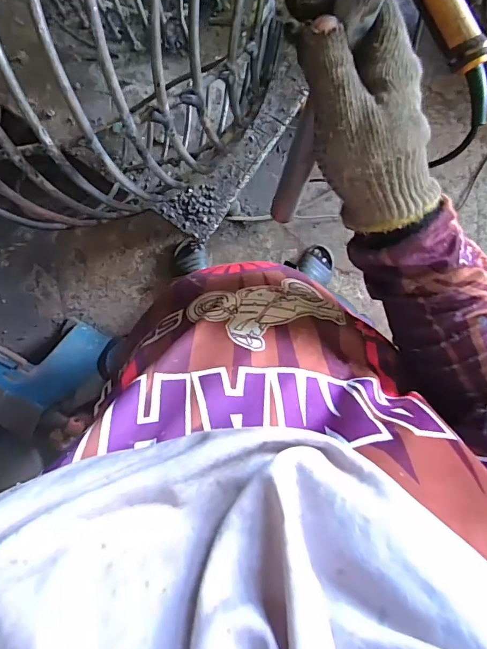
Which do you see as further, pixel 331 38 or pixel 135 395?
pixel 135 395

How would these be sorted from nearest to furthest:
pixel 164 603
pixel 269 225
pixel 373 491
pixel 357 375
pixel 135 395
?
pixel 164 603 → pixel 373 491 → pixel 135 395 → pixel 357 375 → pixel 269 225

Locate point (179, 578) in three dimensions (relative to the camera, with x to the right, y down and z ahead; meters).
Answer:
(-0.026, 0.099, 0.188)

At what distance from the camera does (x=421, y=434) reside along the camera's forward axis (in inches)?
9.80

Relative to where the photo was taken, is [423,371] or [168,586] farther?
[423,371]

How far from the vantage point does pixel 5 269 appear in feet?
4.396

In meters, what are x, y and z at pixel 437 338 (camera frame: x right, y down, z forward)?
(0.141, 0.007, 0.312)

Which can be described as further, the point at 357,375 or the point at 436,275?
the point at 357,375

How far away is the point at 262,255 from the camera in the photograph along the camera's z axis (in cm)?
130.4

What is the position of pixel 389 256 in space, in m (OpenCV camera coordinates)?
(0.096, -0.047, 0.274)

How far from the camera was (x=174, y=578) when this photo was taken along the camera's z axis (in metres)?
0.188

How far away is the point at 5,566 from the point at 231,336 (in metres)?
0.179

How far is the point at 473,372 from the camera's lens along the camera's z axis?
12.25 inches

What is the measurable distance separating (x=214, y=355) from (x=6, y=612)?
0.170 m

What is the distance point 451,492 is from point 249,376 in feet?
0.430

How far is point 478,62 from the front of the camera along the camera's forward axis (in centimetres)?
33.7

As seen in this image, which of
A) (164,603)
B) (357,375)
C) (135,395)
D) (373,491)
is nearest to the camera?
(164,603)

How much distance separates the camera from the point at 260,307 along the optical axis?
0.335 meters

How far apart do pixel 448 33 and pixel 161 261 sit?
107.3 centimetres

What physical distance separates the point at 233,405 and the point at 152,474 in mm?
81

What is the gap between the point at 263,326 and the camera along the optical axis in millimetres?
322

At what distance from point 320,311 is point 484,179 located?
1.190m

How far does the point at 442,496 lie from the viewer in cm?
21.4
